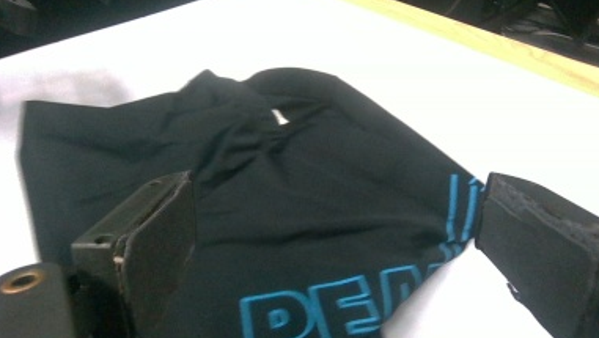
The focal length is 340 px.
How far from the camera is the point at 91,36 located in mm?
488

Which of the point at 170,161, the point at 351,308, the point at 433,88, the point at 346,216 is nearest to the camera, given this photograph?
the point at 351,308

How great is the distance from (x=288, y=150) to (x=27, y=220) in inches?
8.14

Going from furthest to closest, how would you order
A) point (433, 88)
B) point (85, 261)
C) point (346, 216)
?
point (433, 88) > point (346, 216) > point (85, 261)

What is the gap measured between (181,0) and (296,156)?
46.5 centimetres

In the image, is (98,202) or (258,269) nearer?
(258,269)

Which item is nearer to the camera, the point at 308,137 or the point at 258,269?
the point at 258,269

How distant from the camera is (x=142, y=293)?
0.067 m

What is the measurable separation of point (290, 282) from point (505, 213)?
14.0cm

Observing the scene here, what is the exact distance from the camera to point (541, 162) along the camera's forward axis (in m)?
0.261

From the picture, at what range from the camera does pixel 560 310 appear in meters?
0.067

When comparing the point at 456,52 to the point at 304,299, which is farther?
the point at 456,52

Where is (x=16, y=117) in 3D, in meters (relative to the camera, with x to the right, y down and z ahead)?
(-0.299, -0.055, 0.359)

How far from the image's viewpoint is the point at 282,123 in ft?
0.999

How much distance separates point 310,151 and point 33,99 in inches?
12.89

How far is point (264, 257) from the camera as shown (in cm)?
21.2

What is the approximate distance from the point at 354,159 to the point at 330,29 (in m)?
0.257

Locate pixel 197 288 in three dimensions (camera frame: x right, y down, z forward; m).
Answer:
(-0.060, 0.071, 0.200)

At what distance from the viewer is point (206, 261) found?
21.2 cm

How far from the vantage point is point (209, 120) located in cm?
31.1

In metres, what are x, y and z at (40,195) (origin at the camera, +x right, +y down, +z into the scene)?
(-0.207, 0.021, 0.270)

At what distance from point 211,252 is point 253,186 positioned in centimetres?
5.9

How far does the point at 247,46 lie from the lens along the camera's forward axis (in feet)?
1.414
